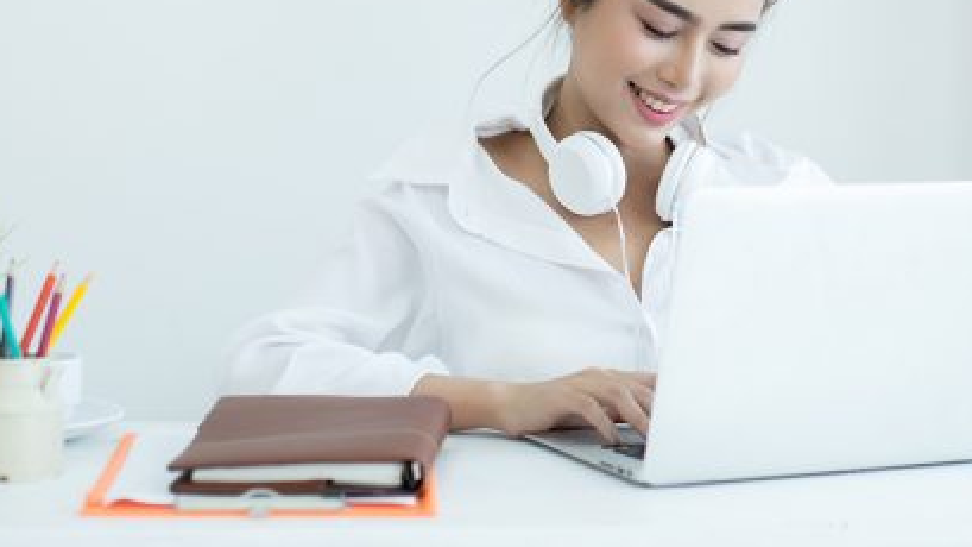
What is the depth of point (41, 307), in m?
1.409
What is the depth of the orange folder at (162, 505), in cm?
125.7
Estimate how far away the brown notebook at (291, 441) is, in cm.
129.4
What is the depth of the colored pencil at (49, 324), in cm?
142.4
